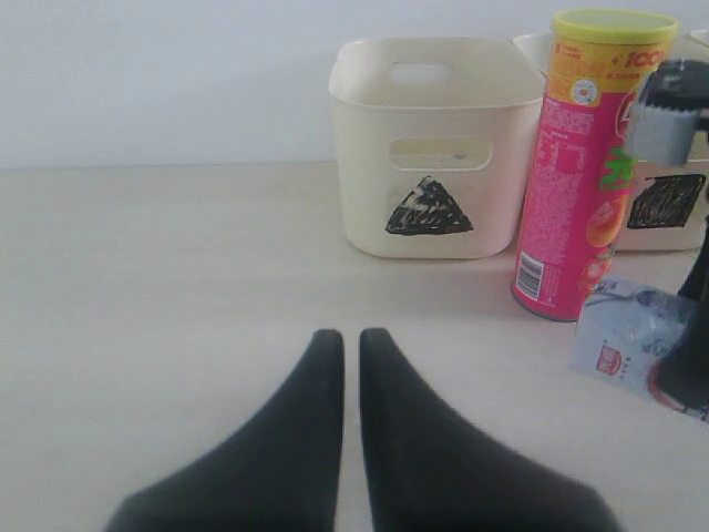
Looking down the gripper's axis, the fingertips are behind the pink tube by 9.8 inches.
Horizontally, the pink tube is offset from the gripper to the right.
